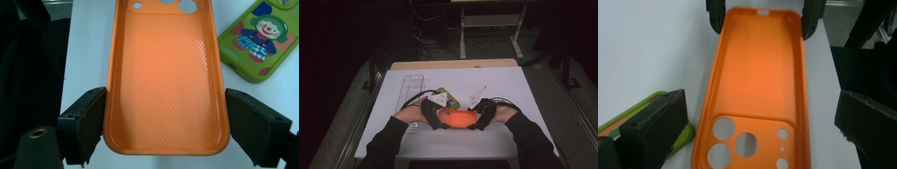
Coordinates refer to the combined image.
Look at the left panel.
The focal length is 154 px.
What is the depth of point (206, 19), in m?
0.108
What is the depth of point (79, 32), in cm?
21.5
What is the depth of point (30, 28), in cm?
28.5
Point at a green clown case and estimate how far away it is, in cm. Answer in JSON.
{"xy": [261, 38], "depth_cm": 19.0}
